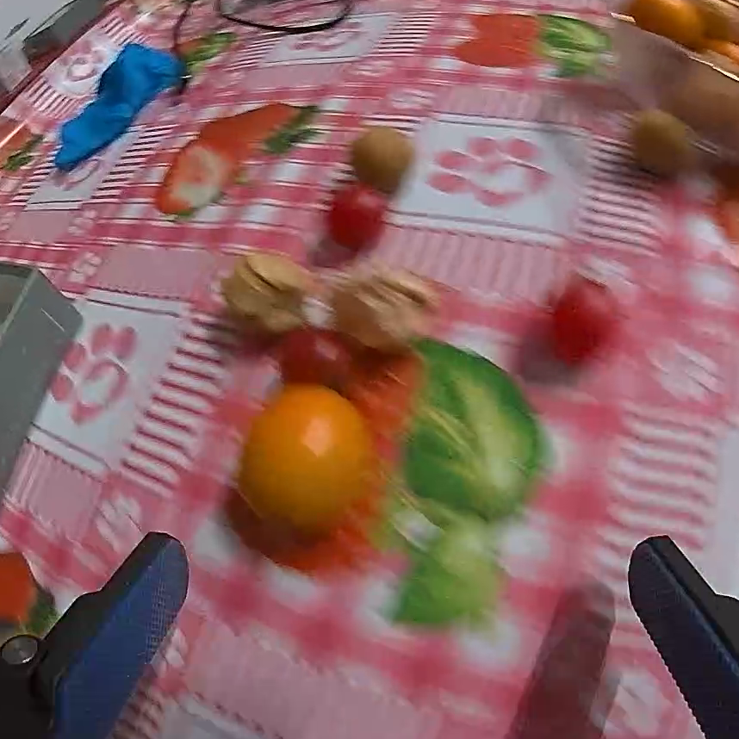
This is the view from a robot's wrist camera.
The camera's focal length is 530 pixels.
Query: Reading the photo left to right like a line of English text, do you come to the blue glove after or before the photo's centre?
Result: before
Query: If a zoomed-in crop is centered on the blue glove and I want it on the orange near [306, 455] instead, which way do I slide the crop, right or left?
Result: right
Query: Moving the orange near [306, 455] and the blue glove only sideways so that one eclipses the other as seen from the camera, which does the eclipsing, the blue glove or the orange near [306, 455]?
Result: the orange
